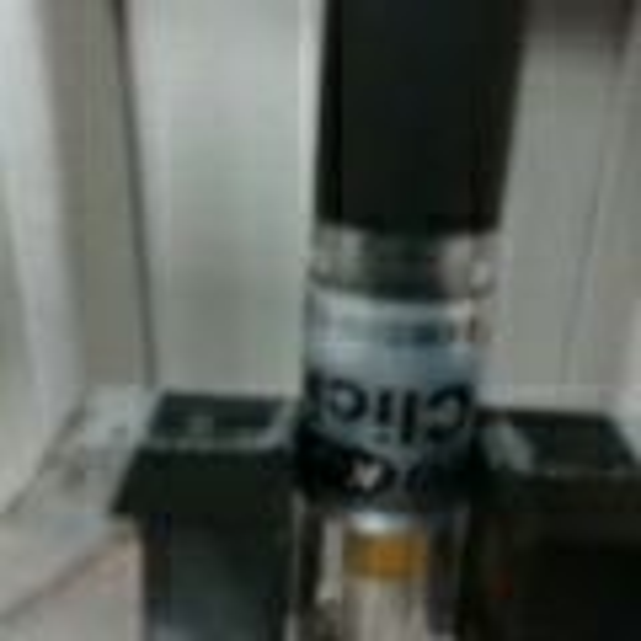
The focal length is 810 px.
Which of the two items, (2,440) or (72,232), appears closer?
(72,232)

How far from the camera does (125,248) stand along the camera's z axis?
0.093 meters

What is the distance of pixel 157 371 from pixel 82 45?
0.134ft

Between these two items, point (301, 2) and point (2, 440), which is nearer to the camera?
point (301, 2)

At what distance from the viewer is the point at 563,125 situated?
84mm

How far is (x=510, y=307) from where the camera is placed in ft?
0.300

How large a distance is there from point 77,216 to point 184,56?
0.022m

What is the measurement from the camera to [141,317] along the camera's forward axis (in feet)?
0.326

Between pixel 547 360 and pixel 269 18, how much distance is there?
0.157 feet

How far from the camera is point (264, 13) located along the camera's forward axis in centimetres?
8.5

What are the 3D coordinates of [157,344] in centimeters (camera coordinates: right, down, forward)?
(-2.4, 0.0, 10.2)

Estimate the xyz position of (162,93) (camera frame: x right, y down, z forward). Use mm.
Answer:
(-20, -28, 90)

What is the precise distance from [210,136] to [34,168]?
2.2cm

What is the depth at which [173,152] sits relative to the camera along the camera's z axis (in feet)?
0.302

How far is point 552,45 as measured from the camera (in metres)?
0.083

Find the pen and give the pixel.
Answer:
(403, 200)

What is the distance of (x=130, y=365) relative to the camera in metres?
0.097
